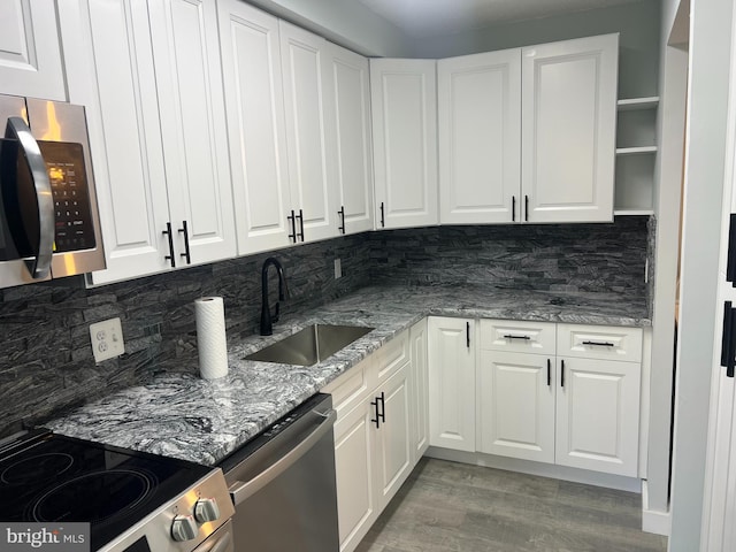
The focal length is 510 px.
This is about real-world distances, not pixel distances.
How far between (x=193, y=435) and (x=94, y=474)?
25 centimetres

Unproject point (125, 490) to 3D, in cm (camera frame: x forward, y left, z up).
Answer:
(110, 52, -46)

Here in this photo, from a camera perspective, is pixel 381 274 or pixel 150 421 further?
pixel 381 274

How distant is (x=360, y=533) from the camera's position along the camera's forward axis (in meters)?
2.12

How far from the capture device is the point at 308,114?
227 cm

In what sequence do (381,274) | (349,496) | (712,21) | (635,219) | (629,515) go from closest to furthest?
(712,21) < (349,496) < (629,515) < (635,219) < (381,274)

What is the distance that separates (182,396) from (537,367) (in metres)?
1.78

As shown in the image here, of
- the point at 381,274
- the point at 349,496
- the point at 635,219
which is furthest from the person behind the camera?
the point at 381,274

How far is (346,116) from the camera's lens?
259 centimetres

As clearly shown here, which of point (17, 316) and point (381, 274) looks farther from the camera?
point (381, 274)

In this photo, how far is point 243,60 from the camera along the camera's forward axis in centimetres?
186

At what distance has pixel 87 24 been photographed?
1272mm

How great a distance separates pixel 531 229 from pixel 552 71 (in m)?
0.90

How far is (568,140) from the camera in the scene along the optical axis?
266 centimetres

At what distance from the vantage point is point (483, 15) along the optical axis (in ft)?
9.35

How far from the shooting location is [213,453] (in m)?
1.26

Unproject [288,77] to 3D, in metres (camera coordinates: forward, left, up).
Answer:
(2.11, 0.33, 0.82)

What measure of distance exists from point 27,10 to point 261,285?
143 centimetres

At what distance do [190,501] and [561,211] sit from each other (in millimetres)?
2317

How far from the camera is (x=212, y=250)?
1719 millimetres

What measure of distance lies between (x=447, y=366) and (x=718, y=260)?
63.7 inches

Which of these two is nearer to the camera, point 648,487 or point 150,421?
point 150,421

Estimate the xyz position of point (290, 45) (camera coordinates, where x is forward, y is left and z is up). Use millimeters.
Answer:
(2121, 324, 963)
